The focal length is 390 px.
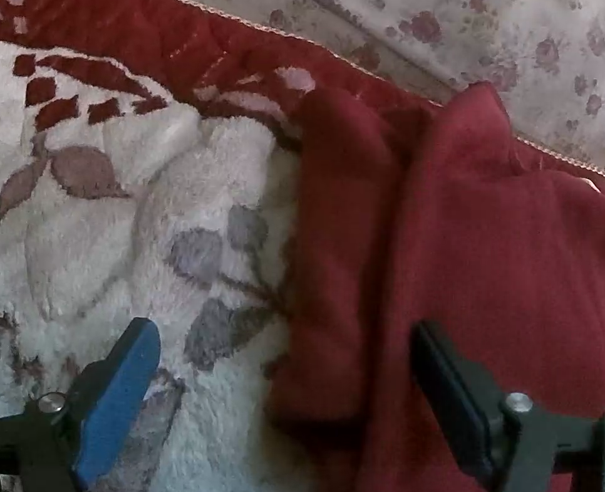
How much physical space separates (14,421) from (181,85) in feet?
0.703

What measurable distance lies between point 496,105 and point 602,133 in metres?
0.216

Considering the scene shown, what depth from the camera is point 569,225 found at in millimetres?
159

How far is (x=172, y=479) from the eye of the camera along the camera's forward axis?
10.2 cm

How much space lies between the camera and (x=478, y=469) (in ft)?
0.218

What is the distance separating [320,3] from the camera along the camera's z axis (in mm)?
256

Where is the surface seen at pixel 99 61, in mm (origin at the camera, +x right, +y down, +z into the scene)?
(-138, -124, 214)

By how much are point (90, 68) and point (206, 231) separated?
0.167 meters

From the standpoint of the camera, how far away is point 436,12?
0.246m

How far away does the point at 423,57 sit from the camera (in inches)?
10.62

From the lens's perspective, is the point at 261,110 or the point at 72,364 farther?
the point at 261,110

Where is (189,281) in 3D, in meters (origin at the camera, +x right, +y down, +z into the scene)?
(-0.041, 0.013, 0.134)

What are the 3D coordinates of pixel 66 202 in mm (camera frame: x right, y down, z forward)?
(-110, -19, 155)

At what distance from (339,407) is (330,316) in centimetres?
2.7

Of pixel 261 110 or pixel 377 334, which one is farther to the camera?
pixel 261 110

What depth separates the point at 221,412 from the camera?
11.9cm

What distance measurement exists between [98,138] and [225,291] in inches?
4.68

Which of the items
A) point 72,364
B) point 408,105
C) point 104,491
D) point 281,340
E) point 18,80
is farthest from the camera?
point 408,105

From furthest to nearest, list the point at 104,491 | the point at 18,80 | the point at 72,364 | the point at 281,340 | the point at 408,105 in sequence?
the point at 408,105 → the point at 18,80 → the point at 281,340 → the point at 72,364 → the point at 104,491

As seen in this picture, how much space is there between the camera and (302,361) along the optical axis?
4.38 inches

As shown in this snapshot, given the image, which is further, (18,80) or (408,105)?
(408,105)

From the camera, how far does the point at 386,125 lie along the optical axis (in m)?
0.163

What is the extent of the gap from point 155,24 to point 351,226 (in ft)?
0.752
